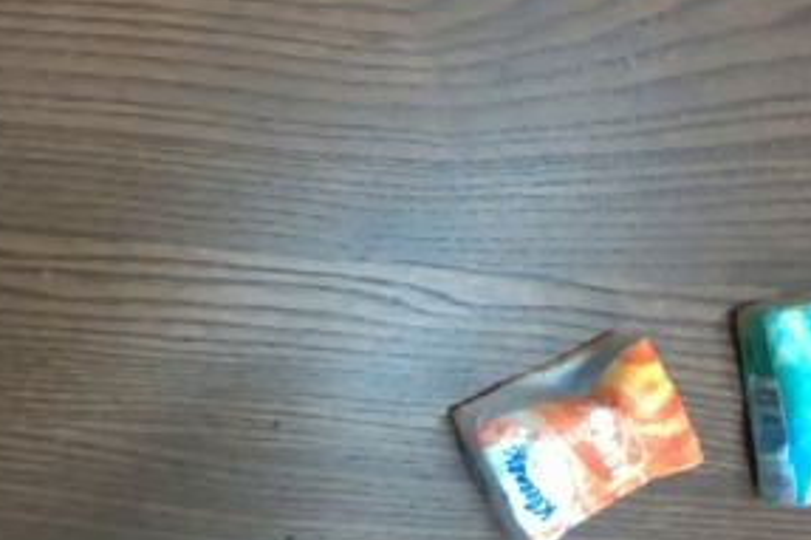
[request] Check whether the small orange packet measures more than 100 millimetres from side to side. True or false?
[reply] false
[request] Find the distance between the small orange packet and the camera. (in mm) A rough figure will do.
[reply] about 316 millimetres
